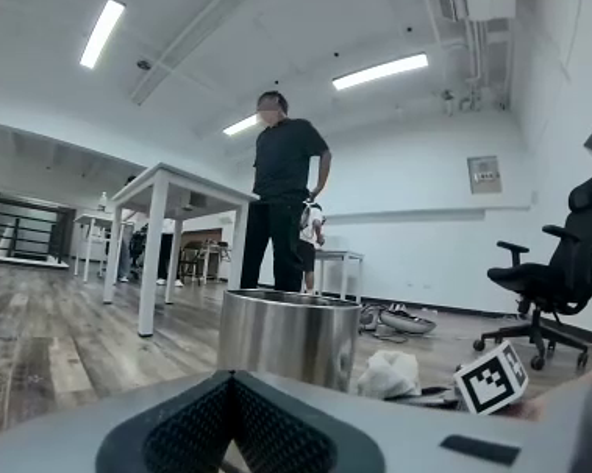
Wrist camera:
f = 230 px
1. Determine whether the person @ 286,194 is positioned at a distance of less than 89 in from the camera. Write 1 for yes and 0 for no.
1
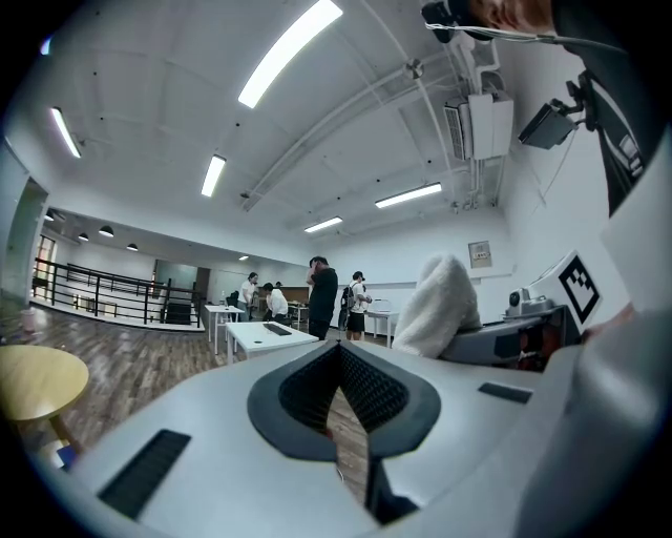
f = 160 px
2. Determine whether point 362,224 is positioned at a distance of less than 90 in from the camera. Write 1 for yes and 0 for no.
0
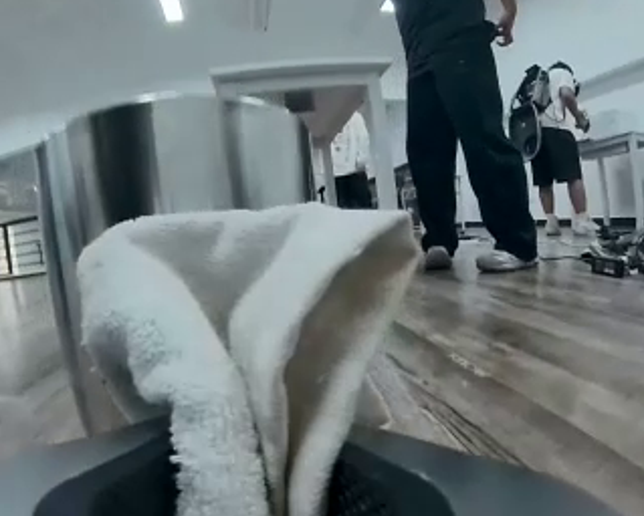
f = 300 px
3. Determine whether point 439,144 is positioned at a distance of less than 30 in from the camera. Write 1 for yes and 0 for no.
0
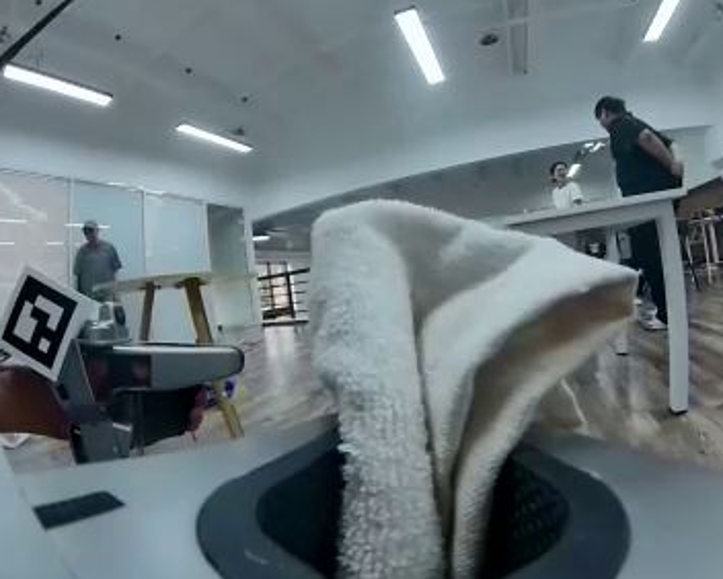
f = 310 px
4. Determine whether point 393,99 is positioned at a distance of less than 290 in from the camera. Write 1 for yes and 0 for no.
1
